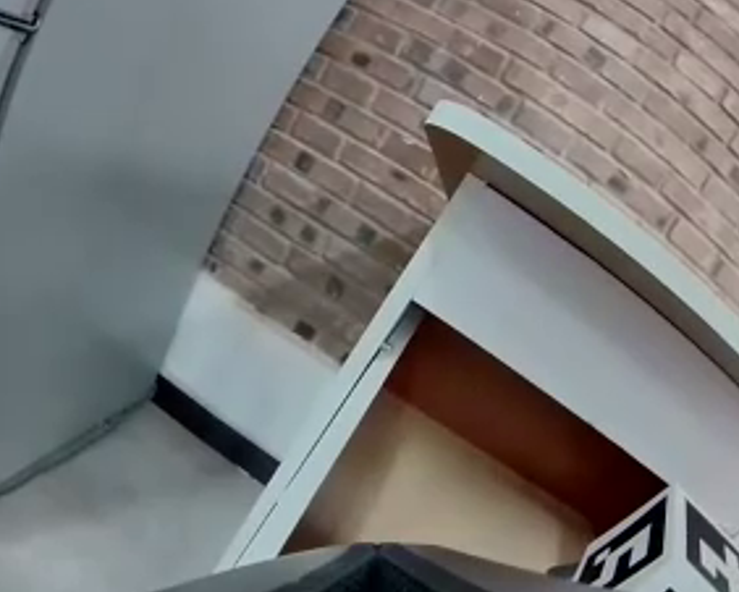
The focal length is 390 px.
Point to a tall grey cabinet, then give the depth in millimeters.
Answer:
(137, 27), 357 millimeters

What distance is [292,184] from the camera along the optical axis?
0.804 m

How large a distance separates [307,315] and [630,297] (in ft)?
2.282

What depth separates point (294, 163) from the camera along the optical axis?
79.7 cm

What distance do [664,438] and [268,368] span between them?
779 millimetres

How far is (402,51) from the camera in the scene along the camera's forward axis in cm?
72.4

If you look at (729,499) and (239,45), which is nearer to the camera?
(729,499)

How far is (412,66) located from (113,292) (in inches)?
26.27

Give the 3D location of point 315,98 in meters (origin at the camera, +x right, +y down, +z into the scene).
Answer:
(-0.106, -0.400, 0.770)

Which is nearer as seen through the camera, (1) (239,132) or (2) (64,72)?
(2) (64,72)

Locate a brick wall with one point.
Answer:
(687, 1)

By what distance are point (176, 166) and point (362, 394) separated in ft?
1.656

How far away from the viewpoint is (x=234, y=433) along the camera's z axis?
0.867 m

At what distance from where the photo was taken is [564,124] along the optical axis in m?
0.683

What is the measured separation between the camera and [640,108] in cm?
64.7

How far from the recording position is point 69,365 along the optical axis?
0.552m

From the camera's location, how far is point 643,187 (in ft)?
2.184

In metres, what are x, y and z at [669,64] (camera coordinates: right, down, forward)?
(0.568, -0.467, 0.619)

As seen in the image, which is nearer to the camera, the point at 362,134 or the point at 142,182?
the point at 142,182
